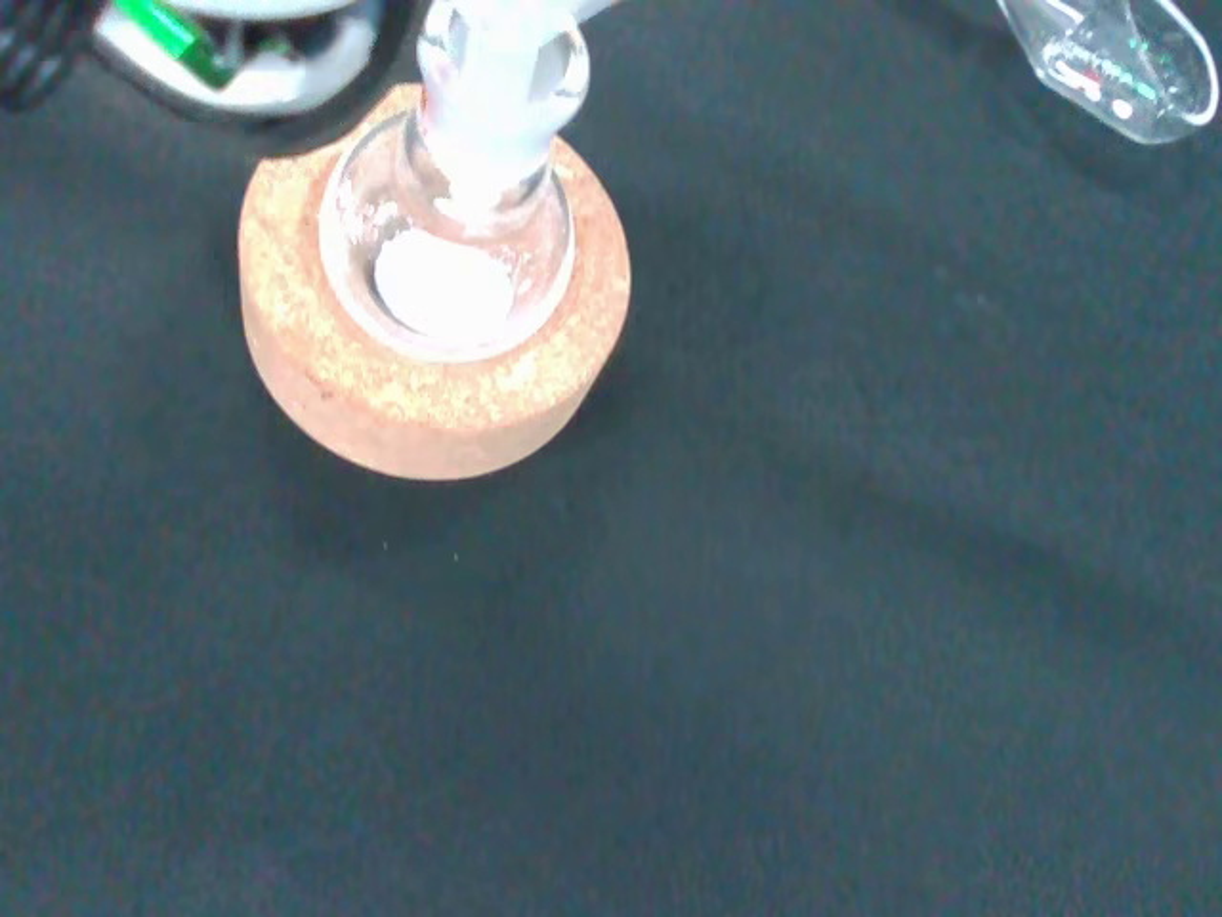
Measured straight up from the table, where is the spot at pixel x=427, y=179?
2 inches
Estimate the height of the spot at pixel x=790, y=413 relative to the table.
0 inches
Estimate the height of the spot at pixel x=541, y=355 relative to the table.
1 inch
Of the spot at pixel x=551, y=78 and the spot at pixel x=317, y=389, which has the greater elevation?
the spot at pixel x=551, y=78
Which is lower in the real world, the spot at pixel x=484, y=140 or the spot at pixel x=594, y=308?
the spot at pixel x=594, y=308
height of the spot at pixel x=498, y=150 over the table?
3 inches
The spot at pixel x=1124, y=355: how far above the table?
0 inches
